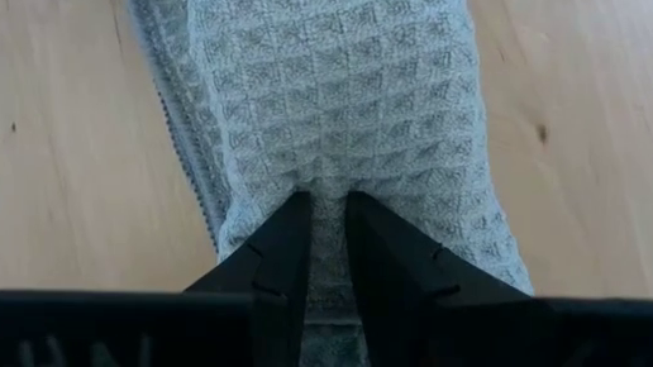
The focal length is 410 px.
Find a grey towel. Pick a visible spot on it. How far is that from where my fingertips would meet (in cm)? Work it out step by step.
Where the fingertips would meet: pixel (328, 214), depth ≈ 11.0 cm
Grey towel: pixel (300, 12), depth ≈ 9.4 cm
Forward = object depth - fingertip depth = 9.4 - 11.0 = -1.6 cm
Right of the fingertips ≈ -0.8 cm
Down from the fingertips ≈ -4.9 cm
Total distance = √(forward² + right² + down²) = √((-1.6)² + (-0.8)² + (-4.9)²) = 5.2 cm
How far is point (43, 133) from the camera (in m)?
0.113
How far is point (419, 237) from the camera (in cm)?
7.5
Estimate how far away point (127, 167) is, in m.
0.112
